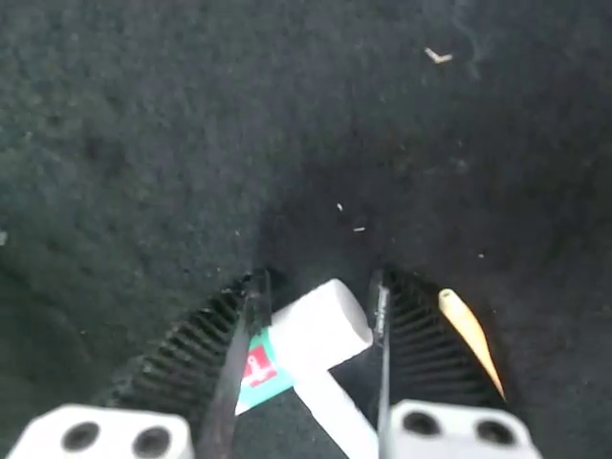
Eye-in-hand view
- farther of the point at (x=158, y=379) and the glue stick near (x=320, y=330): the glue stick near (x=320, y=330)
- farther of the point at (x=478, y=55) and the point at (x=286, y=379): the point at (x=286, y=379)
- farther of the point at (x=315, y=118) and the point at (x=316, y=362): the point at (x=316, y=362)
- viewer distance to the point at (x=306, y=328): 12 cm
